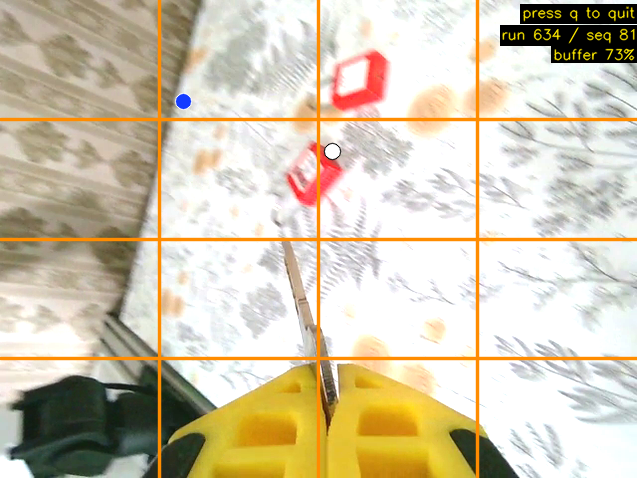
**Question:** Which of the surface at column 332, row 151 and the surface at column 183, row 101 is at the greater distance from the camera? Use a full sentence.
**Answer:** Comparing the surface at column 332, row 151 with the surface at column 183, row 101, the object at greater depth is the surface at column 183, row 101.

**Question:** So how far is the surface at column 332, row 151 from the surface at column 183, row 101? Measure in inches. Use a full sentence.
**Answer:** Taking depth into account, the surface at column 332, row 151 and the surface at column 183, row 101 are 15.5 in apart.

